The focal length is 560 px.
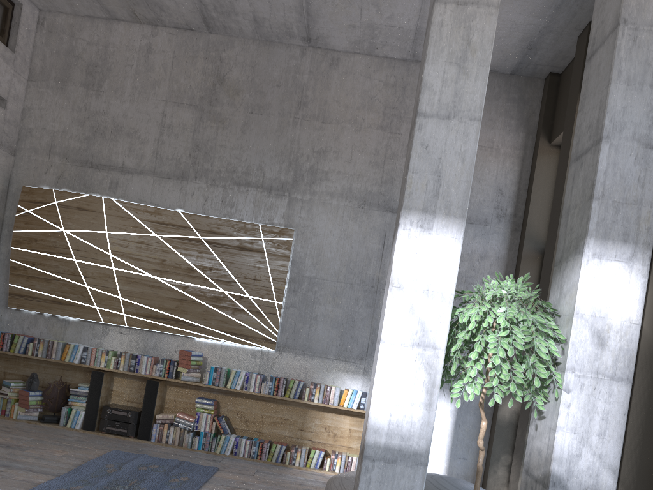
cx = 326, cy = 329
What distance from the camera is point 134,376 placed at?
22.9 feet

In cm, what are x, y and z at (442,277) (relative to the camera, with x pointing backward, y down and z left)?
(-347, -32, -72)

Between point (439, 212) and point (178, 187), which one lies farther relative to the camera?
point (178, 187)

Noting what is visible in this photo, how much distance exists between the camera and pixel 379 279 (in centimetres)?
688

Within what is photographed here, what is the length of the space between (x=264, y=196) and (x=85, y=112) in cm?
253

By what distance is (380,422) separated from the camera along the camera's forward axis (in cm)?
347

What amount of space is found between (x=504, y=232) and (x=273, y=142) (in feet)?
10.1

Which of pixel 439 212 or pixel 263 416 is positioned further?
pixel 263 416

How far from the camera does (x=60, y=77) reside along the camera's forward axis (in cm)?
710

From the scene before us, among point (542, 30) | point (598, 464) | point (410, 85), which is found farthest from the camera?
point (410, 85)

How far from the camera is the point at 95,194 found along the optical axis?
7049 mm

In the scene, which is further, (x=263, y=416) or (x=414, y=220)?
(x=263, y=416)

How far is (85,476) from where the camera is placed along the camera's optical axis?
5.01 meters

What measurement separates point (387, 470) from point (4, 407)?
5.41m

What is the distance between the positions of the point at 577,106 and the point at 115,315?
223 inches

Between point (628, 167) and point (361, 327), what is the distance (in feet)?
12.7

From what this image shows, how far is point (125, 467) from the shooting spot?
17.8 ft

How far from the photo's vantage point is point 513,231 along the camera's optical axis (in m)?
6.83

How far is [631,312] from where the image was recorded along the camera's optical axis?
342cm

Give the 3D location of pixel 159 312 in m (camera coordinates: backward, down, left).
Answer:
(-6.88, -0.20, 2.06)

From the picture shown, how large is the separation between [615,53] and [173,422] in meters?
5.59

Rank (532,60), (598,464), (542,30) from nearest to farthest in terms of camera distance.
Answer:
(598,464)
(542,30)
(532,60)

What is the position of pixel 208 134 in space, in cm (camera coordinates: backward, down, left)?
(-701, -243, 147)
